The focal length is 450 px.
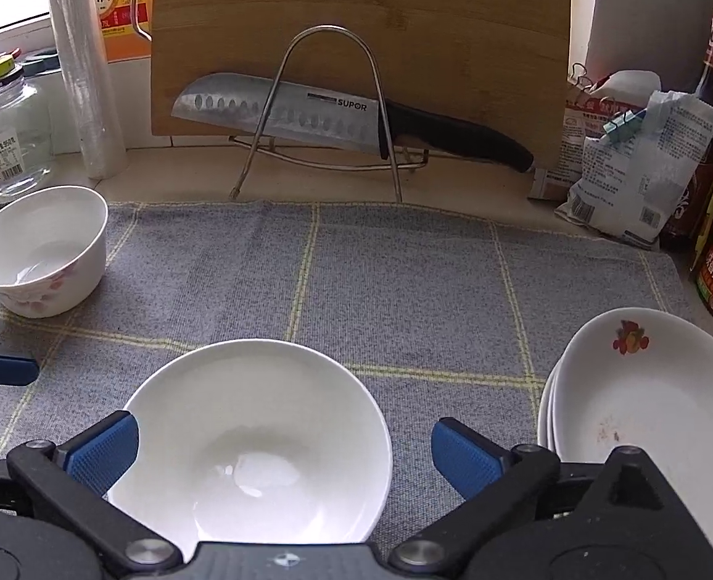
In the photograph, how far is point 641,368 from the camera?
0.781 feet

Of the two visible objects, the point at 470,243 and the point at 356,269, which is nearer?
the point at 356,269

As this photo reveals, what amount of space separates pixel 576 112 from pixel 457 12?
15.2cm

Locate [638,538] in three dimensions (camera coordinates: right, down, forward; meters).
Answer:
(0.043, 0.035, 0.051)

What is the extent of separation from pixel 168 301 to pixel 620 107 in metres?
0.425

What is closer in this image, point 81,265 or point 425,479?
point 425,479

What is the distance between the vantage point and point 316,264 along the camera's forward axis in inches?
12.51

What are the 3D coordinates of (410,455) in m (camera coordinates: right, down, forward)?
(0.028, 0.081, 0.216)

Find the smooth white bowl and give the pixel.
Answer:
(259, 445)

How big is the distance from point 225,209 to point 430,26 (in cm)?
22.2

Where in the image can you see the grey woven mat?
[401,284]

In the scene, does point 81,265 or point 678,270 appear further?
point 678,270

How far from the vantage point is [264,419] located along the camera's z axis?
0.169 metres

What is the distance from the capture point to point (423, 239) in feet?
1.140

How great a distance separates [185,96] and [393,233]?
0.203m

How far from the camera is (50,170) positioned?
407mm

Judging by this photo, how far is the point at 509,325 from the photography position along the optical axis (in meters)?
0.288

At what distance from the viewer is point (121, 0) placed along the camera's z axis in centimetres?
34.4

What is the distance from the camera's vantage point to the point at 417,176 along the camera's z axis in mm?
421
